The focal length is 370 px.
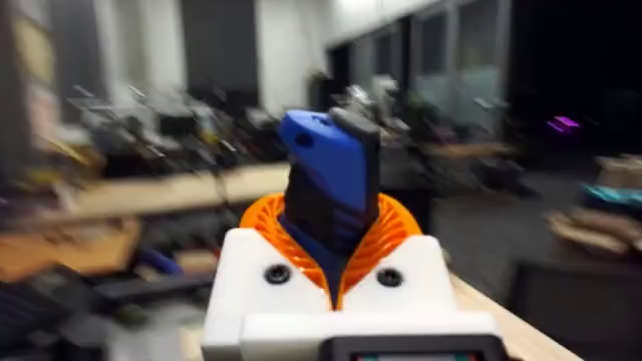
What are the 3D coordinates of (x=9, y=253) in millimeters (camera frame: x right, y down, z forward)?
(-1374, 340, 1595)

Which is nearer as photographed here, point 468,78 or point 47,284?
point 47,284

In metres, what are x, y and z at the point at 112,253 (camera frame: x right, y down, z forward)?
(-0.891, 0.328, 1.538)

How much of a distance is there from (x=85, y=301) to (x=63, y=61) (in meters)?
4.109

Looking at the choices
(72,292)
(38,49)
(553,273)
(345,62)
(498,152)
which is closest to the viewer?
(72,292)

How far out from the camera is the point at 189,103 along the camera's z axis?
5634 mm

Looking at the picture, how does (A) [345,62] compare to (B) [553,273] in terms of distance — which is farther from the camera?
(A) [345,62]

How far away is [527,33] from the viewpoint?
175.71 inches

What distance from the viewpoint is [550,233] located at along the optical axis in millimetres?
3375

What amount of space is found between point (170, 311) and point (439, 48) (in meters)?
5.411

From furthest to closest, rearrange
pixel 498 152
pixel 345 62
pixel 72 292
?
pixel 345 62 > pixel 498 152 > pixel 72 292

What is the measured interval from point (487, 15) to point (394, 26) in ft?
4.161

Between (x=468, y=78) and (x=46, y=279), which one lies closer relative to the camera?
(x=46, y=279)

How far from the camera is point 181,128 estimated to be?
567.0cm

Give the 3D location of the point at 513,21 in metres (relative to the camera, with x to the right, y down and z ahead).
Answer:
(2.295, -1.883, 4.482)

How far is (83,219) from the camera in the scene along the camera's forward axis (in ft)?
7.231

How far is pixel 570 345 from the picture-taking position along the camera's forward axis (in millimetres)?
1004

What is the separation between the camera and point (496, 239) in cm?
325.4

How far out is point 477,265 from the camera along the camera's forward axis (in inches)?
108.82

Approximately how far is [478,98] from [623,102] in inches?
61.37

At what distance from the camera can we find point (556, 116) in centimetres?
453.7

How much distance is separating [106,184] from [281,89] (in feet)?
10.582

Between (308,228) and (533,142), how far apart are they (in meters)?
5.259
